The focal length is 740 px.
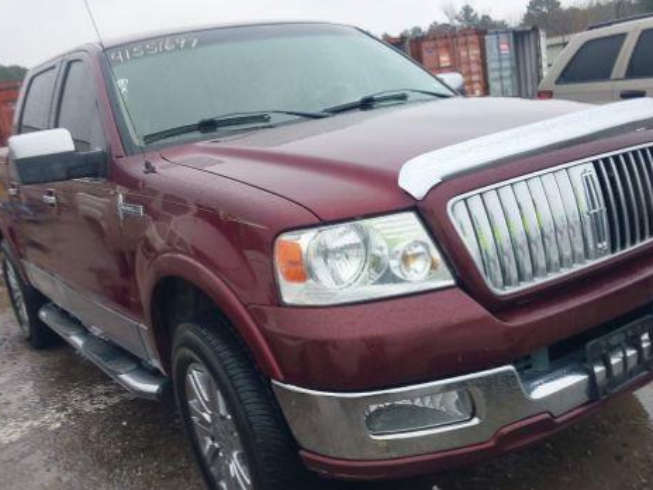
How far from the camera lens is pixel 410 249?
2126 millimetres

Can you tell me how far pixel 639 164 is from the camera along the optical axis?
2.57 m

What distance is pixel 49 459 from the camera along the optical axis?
147 inches

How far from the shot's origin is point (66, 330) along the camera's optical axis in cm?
440

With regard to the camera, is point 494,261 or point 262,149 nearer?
point 494,261

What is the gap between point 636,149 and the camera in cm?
256

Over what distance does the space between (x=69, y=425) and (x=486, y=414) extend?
2.78m

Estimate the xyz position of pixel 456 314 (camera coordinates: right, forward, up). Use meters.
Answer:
(0.36, 2.07, -0.19)

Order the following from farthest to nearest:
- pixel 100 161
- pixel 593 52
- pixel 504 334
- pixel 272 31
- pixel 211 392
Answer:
pixel 593 52, pixel 272 31, pixel 100 161, pixel 211 392, pixel 504 334

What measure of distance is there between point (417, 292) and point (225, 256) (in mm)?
631

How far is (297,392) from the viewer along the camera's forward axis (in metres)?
2.18

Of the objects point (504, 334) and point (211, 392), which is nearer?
point (504, 334)

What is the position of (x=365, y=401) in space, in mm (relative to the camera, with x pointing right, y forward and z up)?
(109, 2075, -442)

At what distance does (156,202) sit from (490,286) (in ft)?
4.27

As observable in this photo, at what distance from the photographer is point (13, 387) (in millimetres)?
4864

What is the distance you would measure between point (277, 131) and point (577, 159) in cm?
124

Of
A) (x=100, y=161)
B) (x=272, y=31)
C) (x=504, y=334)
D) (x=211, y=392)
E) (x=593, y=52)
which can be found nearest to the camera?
(x=504, y=334)

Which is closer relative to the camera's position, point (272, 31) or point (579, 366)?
point (579, 366)

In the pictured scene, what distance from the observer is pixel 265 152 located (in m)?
2.68

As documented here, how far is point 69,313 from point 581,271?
10.5 feet

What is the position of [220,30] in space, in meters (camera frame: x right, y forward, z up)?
(-0.52, 3.74, 1.06)

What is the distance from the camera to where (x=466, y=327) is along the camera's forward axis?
2064 millimetres

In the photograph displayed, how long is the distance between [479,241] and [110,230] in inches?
68.7
